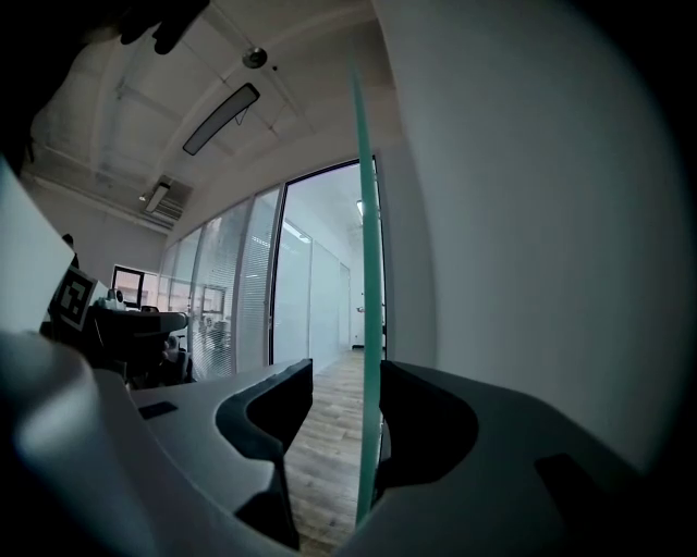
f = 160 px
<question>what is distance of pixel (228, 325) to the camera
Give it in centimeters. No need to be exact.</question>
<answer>139 cm</answer>
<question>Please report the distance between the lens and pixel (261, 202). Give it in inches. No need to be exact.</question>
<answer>59 in</answer>
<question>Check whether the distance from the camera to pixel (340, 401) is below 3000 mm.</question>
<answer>Yes</answer>
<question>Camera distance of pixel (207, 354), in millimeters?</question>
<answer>1491 mm</answer>
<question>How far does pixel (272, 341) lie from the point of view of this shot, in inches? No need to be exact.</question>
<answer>48 in</answer>
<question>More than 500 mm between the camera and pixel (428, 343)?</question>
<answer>Yes</answer>
